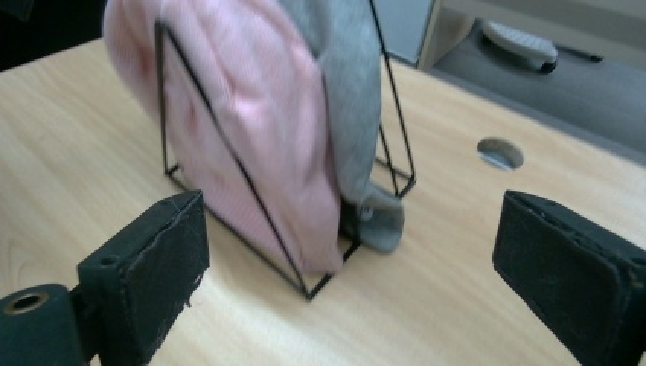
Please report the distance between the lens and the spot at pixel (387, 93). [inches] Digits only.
17

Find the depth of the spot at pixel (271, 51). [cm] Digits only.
17

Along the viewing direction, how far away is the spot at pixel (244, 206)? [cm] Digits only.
27

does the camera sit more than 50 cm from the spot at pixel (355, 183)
No

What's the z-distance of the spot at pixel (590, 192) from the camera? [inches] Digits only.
13

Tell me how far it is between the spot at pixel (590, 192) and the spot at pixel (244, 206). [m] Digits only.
0.34

